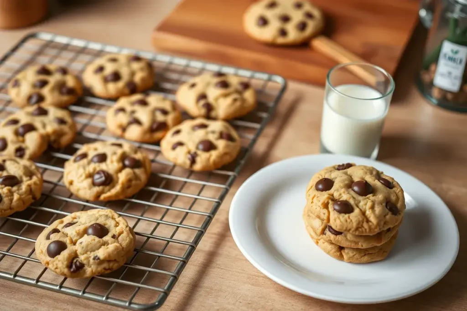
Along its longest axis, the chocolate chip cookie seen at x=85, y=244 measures 3 inches.
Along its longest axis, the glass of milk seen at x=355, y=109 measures 3 inches.
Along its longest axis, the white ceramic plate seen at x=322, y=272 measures 7 inches.
